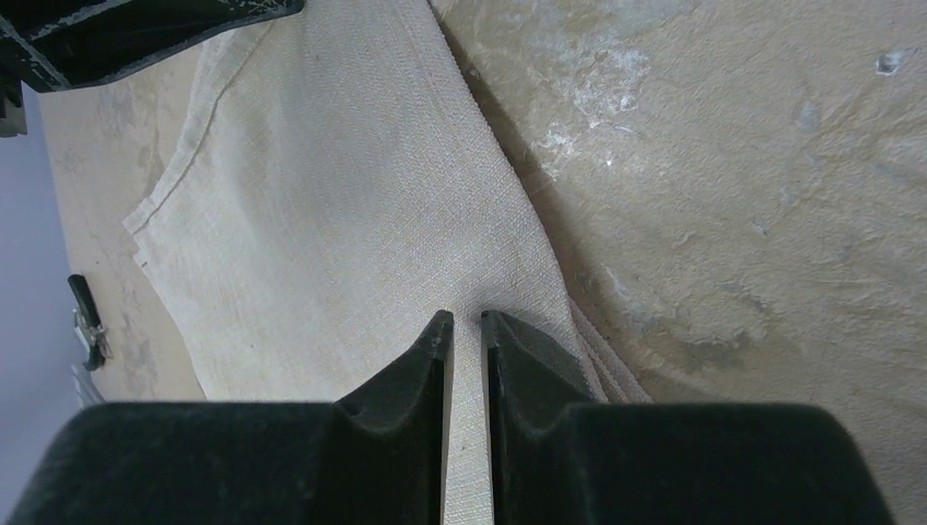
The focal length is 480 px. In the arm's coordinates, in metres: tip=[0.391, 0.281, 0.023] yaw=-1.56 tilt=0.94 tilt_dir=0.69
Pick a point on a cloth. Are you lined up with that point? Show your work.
Cloth: at (332, 219)
Spot straight below the gripper: (476, 315)
Gap right in the image ≈ -0.077 m
Gap up in the image ≈ 0.026 m
Image right, in the arm's axes = (cos(yaw), sin(yaw)) = (cos(-1.56), sin(-1.56)) = (0.011, -1.000)
Image up, in the arm's axes = (-sin(yaw), cos(yaw)) = (1.000, 0.011)
Move = gap right * image right + gap up * image up = -0.077 * (0.011, -1.000) + 0.026 * (1.000, 0.011) = (0.025, 0.077) m
New position = tip + move = (0.391, 0.281) + (0.025, 0.077) = (0.416, 0.358) m
Length of the move = sqrt(0.025^2 + 0.077^2) = 0.081 m
Lined up (within 0.02 m)? 0.081 >= 0.02, so no
